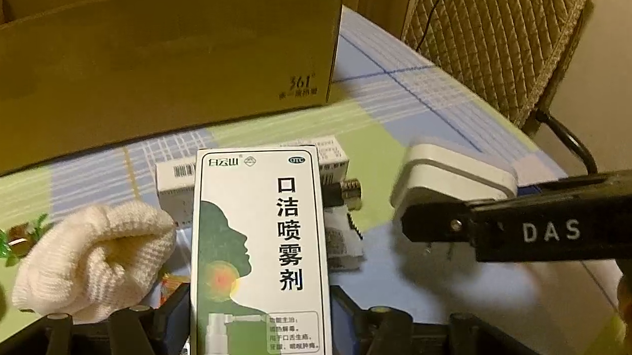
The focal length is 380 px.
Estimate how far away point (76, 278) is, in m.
0.172
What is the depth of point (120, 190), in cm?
27.3
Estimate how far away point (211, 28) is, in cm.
25.3
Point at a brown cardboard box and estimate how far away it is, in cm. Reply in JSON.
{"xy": [124, 43], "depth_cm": 23.8}
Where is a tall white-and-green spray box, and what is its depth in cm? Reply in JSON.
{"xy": [261, 337], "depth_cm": 12.6}
